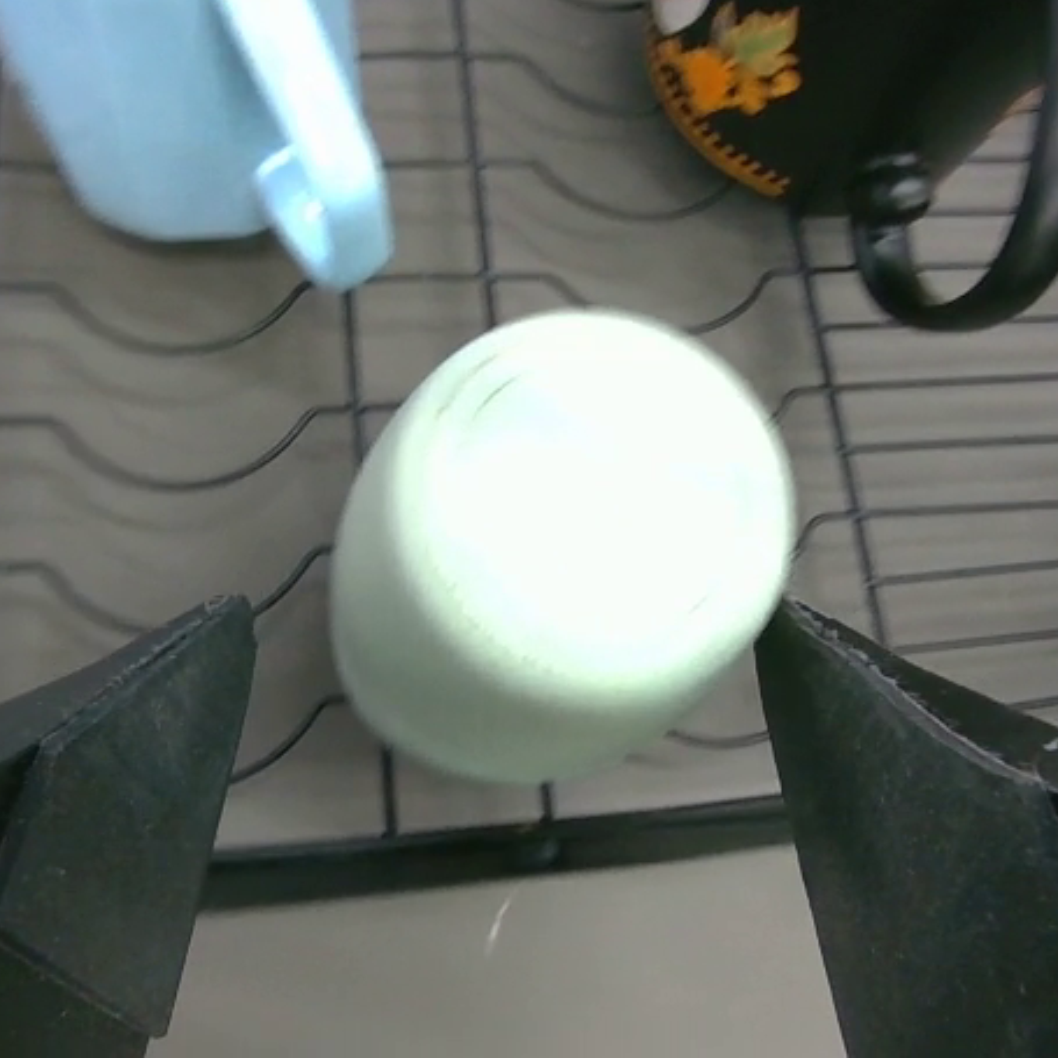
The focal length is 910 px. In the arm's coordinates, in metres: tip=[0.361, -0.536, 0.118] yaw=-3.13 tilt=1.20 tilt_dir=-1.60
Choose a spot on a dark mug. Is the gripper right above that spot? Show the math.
Dark mug: at (838, 70)
Where the gripper would land: (501, 618)
Gap right in the picture ≈ 0.077 m
Gap up in the picture ≈ 0.128 m
Picture right, in the arm's axes = (cos(yaw), sin(yaw)) = (cos(-3.13), sin(-3.13)) = (-1.000, -0.012)
Picture up, in the arm's axes = (-sin(yaw), cos(yaw)) = (0.012, -1.000)
Move = gap right * picture right + gap up * picture up = 0.077 * (-1.000, -0.012) + 0.128 * (0.012, -1.000) = (-0.075, -0.129) m
Goal = tip + move = (0.361, -0.536) + (-0.075, -0.129) = (0.286, -0.665) m
Distance to move = sqrt((-0.075)^2 + (-0.129)^2) = 0.149 m
Lined up (within 0.02 m)? 0.149 >= 0.02, so no
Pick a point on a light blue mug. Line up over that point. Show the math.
Light blue mug: at (187, 70)
Where the gripper would land: (501, 618)
Gap right in the picture ≈ -0.062 m
Gap up in the picture ≈ 0.105 m
Picture right, in the arm's axes = (cos(yaw), sin(yaw)) = (cos(-3.13), sin(-3.13)) = (-1.000, -0.012)
Picture up, in the arm's axes = (-sin(yaw), cos(yaw)) = (0.012, -1.000)
Move = gap right * picture right + gap up * picture up = -0.062 * (-1.000, -0.012) + 0.105 * (0.012, -1.000) = (0.063, -0.104) m
Goal = tip + move = (0.361, -0.536) + (0.063, -0.104) = (0.424, -0.640) m
Distance to move = sqrt(0.063^2 + (-0.104)^2) = 0.122 m
Lined up before the move (within 0.02 m)? 0.122 >= 0.02, so no
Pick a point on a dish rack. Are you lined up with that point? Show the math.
Dish rack: at (89, 431)
Where the gripper would land: (501, 618)
Gap right in the picture ≈ -0.095 m
Gap up in the picture ≈ 0.058 m
Picture right, in the arm's axes = (cos(yaw), sin(yaw)) = (cos(-3.13), sin(-3.13)) = (-1.000, -0.012)
Picture up, in the arm's axes = (-sin(yaw), cos(yaw)) = (0.012, -1.000)
Move = gap right * picture right + gap up * picture up = -0.095 * (-1.000, -0.012) + 0.058 * (0.012, -1.000) = (0.096, -0.057) m
Goal = tip + move = (0.361, -0.536) + (0.096, -0.057) = (0.457, -0.593) m
Distance to move = sqrt(0.096^2 + (-0.057)^2) = 0.112 m
Lined up (within 0.02 m)? 0.112 >= 0.02, so no
